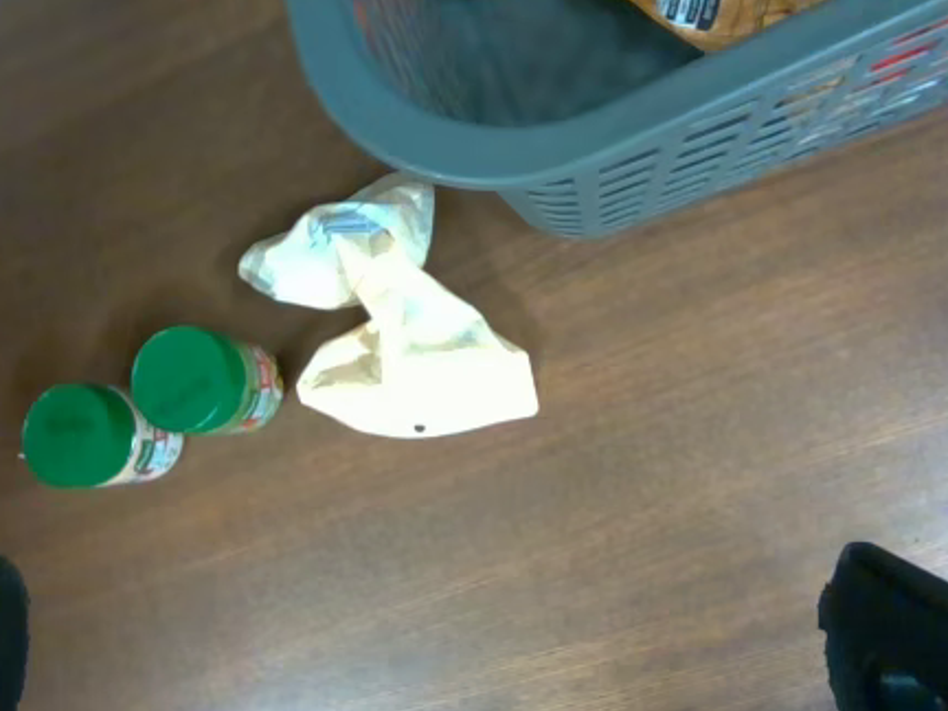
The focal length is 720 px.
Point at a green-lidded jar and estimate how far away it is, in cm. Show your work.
Location: (207, 385)
Endpoints: (132, 380), (279, 380)
Apparent span = 279 - 132 = 147 px
Physical span ~ 9.2 cm
Distance = focal length * physical span / apparent span = 720 * 9.2 / 147 = 45.1 cm
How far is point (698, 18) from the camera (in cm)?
40.7
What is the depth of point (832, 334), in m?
0.44
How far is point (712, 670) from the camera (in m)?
0.43
